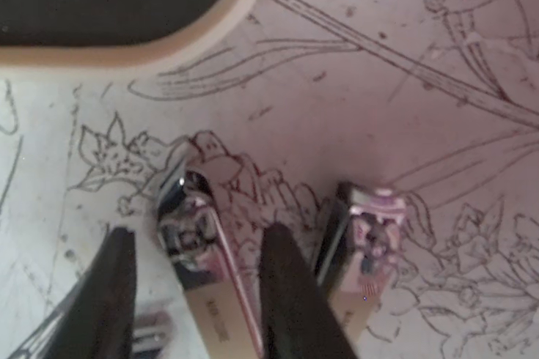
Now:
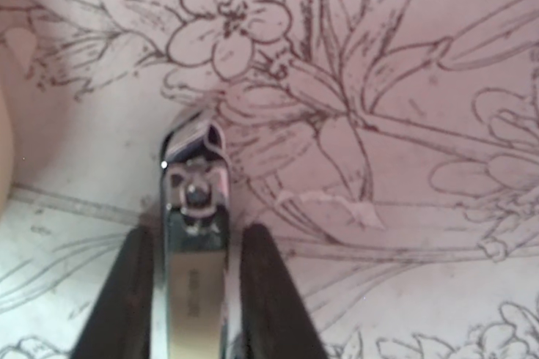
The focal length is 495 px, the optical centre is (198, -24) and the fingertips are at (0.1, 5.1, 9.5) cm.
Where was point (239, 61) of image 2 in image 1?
out of view
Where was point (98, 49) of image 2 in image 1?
out of view
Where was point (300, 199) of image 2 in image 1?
[485, 45]
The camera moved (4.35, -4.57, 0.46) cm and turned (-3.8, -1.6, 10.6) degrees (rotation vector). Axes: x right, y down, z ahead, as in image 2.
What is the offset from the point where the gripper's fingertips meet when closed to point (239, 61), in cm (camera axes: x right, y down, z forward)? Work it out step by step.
In image 1: out of view, so can't triangulate
Estimated depth ≈ 8.8 cm
Right of the camera = (x - centre x) · depth / focal length = (239 - 198) · 8.8 / 495 = 0.7 cm
Down from the camera = (y - centre y) · depth / focal length = (61 - (-24)) · 8.8 / 495 = 1.5 cm
From the fingertips = (right, down, depth) - fingertips = (0.7, 1.5, 8.8) - (0.1, 5.1, 9.5) = (0.6, -3.6, -0.7) cm
If I closed now, would that point be between the fingertips? no
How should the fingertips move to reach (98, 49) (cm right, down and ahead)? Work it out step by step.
In image 1: out of view, so can't triangulate
Estimated depth ≈ 8.5 cm
Right of the camera = (x - centre x) · depth / focal length = (98 - 198) · 8.5 / 495 = -1.7 cm
Down from the camera = (y - centre y) · depth / focal length = (49 - (-24)) · 8.5 / 495 = 1.3 cm
From the fingertips = (right, down, depth) - fingertips = (-1.7, 1.3, 8.5) - (0.1, 5.1, 9.5) = (-1.8, -3.8, -1.0) cm
If I closed now, would that point be between the fingertips? no
